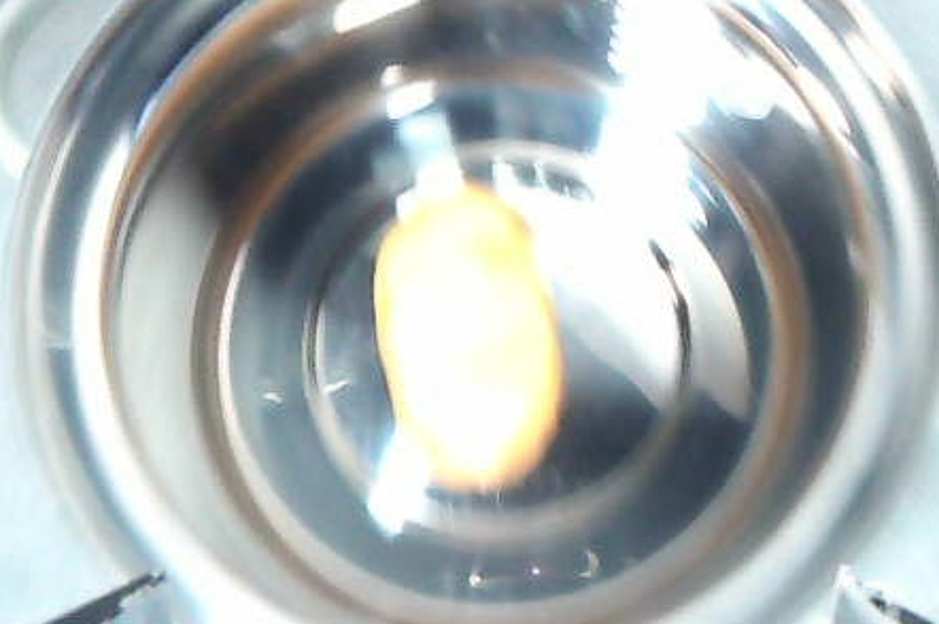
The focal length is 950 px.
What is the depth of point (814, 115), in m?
0.273
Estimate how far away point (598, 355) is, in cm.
33.7
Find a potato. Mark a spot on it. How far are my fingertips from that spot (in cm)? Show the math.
Where the fingertips would meet: at (521, 599), depth: about 13.4 cm
Potato: at (468, 340), depth: about 25.9 cm
Ahead = object depth - fingertip depth = 25.9 - 13.4 = 12.5 cm
Right of the fingertips: about -1.5 cm
Down from the fingertips: about -4.6 cm
Distance = sqrt(ahead^2 + right^2 + down^2) = sqrt(12.5^2 + (-1.5)^2 + (-4.6)^2) = 13.4 cm
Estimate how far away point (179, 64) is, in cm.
26.7
